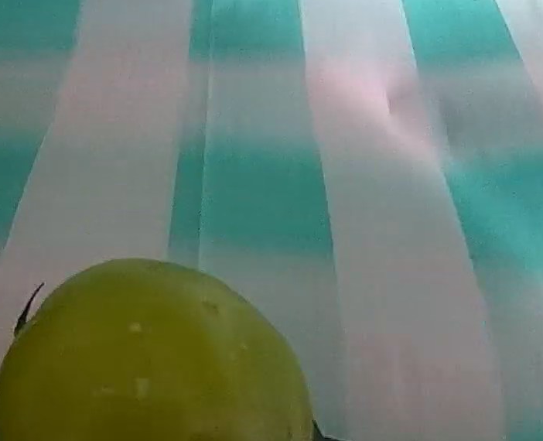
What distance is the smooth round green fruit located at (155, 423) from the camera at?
About 2.7 inches

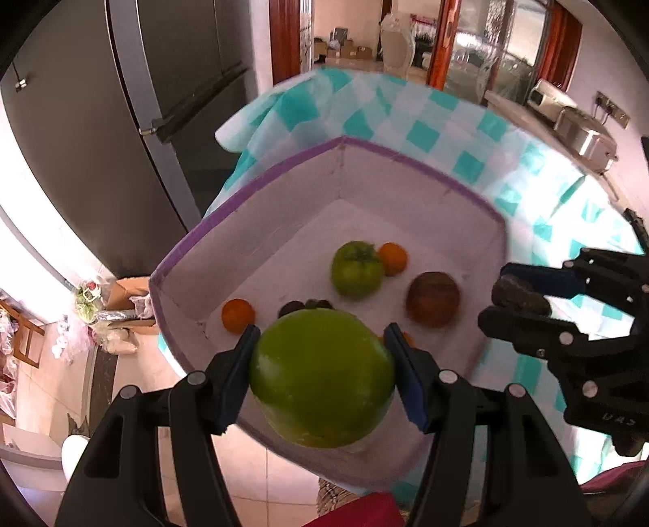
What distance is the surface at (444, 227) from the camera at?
About 12.7 inches

